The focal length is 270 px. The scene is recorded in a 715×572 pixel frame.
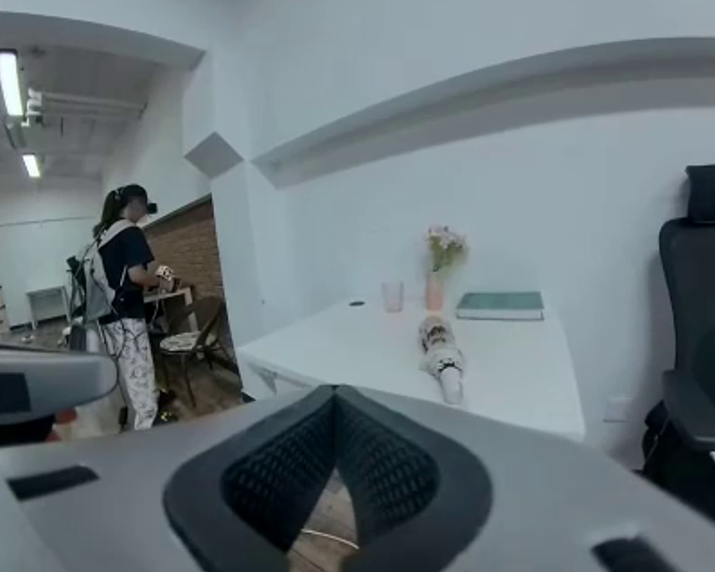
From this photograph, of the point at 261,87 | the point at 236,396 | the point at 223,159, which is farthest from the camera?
the point at 236,396

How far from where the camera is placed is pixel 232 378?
6.529 feet

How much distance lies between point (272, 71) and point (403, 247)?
3.391ft

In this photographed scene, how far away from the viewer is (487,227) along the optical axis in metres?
0.854

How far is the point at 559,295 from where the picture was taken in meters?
0.775

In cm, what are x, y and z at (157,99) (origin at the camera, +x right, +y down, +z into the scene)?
(-205.9, -189.6, 196.2)

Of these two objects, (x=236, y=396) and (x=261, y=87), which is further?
(x=236, y=396)

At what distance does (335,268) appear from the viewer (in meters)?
1.281

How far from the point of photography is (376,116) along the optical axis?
892 millimetres

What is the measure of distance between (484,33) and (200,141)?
4.410 feet

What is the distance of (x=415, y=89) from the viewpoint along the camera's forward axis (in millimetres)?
710

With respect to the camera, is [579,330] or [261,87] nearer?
[579,330]

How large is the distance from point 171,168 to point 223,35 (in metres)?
1.354

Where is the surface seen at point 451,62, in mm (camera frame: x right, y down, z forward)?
(294, -647, 625)

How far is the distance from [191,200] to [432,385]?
209.7 cm

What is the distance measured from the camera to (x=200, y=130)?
1.136 m

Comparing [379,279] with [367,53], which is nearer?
[367,53]

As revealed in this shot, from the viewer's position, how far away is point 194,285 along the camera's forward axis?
2.268m

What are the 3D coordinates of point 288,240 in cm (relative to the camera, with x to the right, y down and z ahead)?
(-37.7, -24.8, 142.4)

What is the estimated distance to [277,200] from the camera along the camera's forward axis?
1.382 meters

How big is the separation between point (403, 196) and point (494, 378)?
2.403 feet

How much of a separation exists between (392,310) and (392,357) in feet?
1.145

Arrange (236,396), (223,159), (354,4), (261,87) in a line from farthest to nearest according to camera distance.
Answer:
(236,396), (223,159), (261,87), (354,4)
